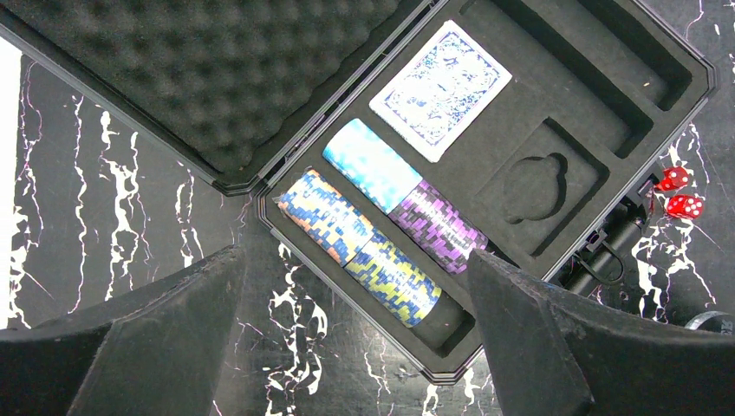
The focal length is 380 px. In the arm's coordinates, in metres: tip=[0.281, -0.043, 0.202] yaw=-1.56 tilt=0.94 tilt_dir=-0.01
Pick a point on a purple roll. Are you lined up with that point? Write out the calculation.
Purple roll: pixel (445, 234)
Going straight down, the gripper lands at: (353, 247)
Gap right in the image ≈ 0.065 m
Gap up in the image ≈ 0.009 m
Image right, in the arm's axes = (cos(yaw), sin(yaw)) = (cos(-1.56), sin(-1.56)) = (0.011, -1.000)
Image up, in the arm's axes = (-sin(yaw), cos(yaw)) = (1.000, 0.011)
Move = gap right × image right + gap up × image up = 0.065 × (0.011, -1.000) + 0.009 × (1.000, 0.011) = (0.010, -0.065) m
Target = tip + move = (0.281, -0.043) + (0.010, -0.065) = (0.291, -0.108) m
Length of the move = √(0.010² + (-0.065)²) = 0.066 m
Lined up (within 0.02 m)? 0.066 ≥ 0.02, so no
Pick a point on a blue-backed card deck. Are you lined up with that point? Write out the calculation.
Blue-backed card deck: pixel (435, 97)
Going straight down, the gripper lands at: (353, 247)
Gap right in the image ≈ 0.061 m
Gap up in the image ≈ 0.111 m
Image right, in the arm's axes = (cos(yaw), sin(yaw)) = (cos(-1.56), sin(-1.56)) = (0.011, -1.000)
Image up, in the arm's axes = (-sin(yaw), cos(yaw)) = (1.000, 0.011)
Move = gap right × image right + gap up × image up = 0.061 × (0.011, -1.000) + 0.111 × (1.000, 0.011) = (0.112, -0.060) m
Target = tip + move = (0.281, -0.043) + (0.112, -0.060) = (0.393, -0.103) m
Length of the move = √(0.112² + (-0.060)²) = 0.127 m
Lined up (within 0.02 m)? 0.127 ≥ 0.02, so no
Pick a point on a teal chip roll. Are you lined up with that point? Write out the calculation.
Teal chip roll: pixel (358, 153)
Going straight down, the gripper lands at: (353, 247)
Gap right in the image ≈ 0.004 m
Gap up in the image ≈ 0.068 m
Image right, in the arm's axes = (cos(yaw), sin(yaw)) = (cos(-1.56), sin(-1.56)) = (0.011, -1.000)
Image up, in the arm's axes = (-sin(yaw), cos(yaw)) = (1.000, 0.011)
Move = gap right × image right + gap up × image up = 0.004 × (0.011, -1.000) + 0.068 × (1.000, 0.011) = (0.068, -0.003) m
Target = tip + move = (0.281, -0.043) + (0.068, -0.003) = (0.349, -0.046) m
Length of the move = √(0.068² + (-0.003)²) = 0.068 m
Lined up (within 0.02 m)? 0.068 ≥ 0.02, so no
